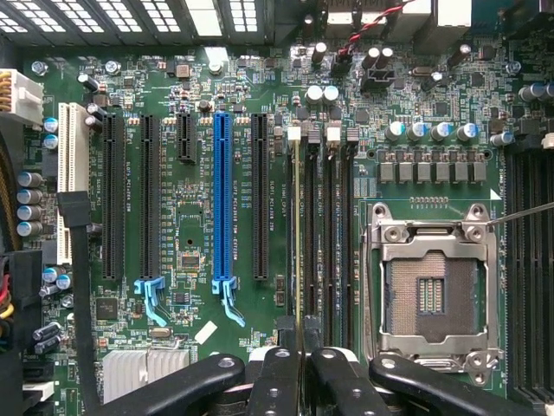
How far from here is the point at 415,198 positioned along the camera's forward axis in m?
0.192

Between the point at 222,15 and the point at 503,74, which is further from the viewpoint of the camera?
the point at 503,74

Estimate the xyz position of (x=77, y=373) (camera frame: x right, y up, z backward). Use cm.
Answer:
(-11.2, -9.1, -19.0)

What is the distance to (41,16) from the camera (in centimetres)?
16.7

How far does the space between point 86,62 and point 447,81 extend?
20.7cm

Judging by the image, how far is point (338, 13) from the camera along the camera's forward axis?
17.9cm

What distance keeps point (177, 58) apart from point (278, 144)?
76mm

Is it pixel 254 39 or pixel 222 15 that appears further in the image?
pixel 254 39

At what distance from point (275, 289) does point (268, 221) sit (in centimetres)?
3.9

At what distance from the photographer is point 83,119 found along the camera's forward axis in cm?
18.5

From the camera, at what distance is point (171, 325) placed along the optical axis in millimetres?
191

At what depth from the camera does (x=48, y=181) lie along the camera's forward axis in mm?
192

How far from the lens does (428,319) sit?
18.9 centimetres

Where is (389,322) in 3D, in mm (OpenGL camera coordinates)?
(63, -61, -188)

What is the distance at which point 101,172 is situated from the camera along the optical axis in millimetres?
192

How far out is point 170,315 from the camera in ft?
0.627

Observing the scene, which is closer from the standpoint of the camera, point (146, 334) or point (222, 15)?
point (222, 15)

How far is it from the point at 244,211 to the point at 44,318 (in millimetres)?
128

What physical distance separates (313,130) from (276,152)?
28 mm

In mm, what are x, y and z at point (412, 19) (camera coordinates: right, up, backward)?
(69, 98, -172)

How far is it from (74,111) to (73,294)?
9.6 centimetres
